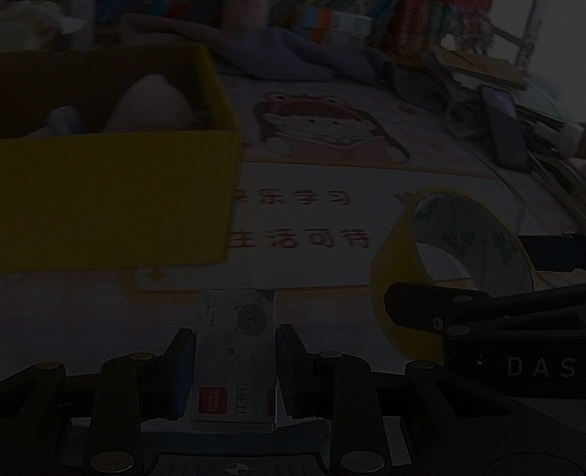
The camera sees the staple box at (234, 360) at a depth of one hundred thirty-one millimetres.
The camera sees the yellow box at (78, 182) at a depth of two hundred forty-eight millimetres.
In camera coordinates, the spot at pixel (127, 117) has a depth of three hundred forty-one millimetres.
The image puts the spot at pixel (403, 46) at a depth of eight hundred eighty-five millimetres.
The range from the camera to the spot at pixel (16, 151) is two hundred eighteen millimetres.
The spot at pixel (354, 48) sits seven hundred fifty-nine millimetres from the camera.
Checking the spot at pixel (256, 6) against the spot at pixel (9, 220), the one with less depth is the spot at pixel (9, 220).
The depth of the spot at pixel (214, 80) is three hundred thirty millimetres.
